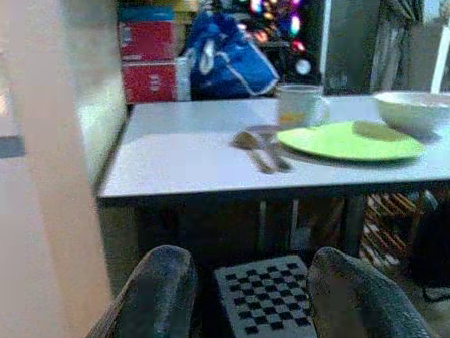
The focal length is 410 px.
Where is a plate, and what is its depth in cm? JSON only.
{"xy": [349, 140], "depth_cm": 70.6}
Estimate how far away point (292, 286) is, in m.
1.11
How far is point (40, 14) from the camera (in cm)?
54.8
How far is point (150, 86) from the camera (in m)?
1.13
